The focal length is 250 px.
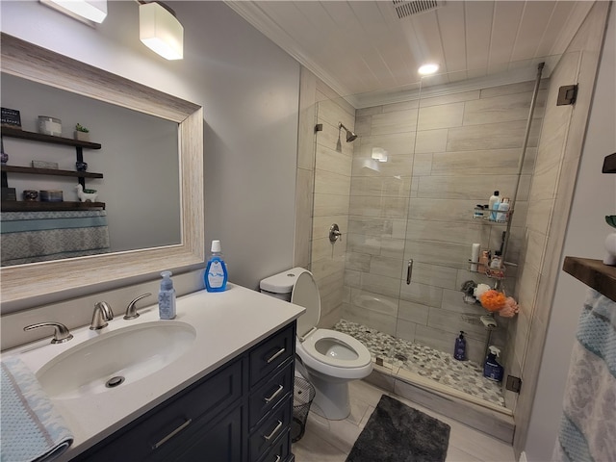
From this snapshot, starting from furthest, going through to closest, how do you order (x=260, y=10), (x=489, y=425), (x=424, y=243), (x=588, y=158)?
(x=424, y=243)
(x=489, y=425)
(x=260, y=10)
(x=588, y=158)

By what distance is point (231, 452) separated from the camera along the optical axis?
88cm

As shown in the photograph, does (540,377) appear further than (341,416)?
No

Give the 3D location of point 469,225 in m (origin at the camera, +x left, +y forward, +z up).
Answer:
(-1.37, 2.14, 0.04)

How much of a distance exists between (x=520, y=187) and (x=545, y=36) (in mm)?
953

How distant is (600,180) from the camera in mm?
1027

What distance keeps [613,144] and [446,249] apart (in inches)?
53.3

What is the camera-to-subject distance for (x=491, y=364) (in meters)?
2.00

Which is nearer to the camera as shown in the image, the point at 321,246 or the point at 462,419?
the point at 462,419

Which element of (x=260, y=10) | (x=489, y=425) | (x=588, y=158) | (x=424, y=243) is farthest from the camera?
(x=424, y=243)

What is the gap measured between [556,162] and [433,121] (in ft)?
3.41

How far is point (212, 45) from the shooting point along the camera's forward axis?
1.22m

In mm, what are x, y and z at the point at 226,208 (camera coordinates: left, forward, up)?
(442, 1374, 123)

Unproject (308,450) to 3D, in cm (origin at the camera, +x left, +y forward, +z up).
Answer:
(0, 146, -127)

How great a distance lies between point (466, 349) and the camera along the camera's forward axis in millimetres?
2240

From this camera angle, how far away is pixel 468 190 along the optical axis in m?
2.12

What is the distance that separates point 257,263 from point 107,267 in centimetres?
79

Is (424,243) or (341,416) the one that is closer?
(341,416)

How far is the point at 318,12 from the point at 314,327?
1.96m

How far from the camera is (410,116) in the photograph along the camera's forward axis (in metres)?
2.30

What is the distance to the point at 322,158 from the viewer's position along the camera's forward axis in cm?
219

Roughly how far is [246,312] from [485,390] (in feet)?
6.38

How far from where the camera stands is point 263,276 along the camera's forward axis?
167 cm
